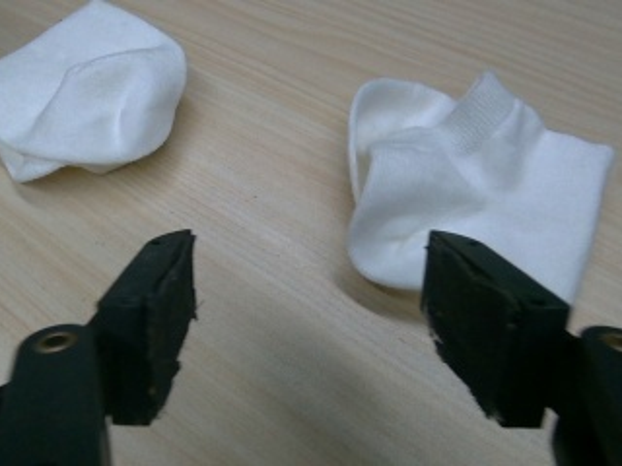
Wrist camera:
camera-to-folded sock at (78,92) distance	149 mm
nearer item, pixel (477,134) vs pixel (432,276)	Pixel (432,276)
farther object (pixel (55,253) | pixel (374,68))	Pixel (374,68)
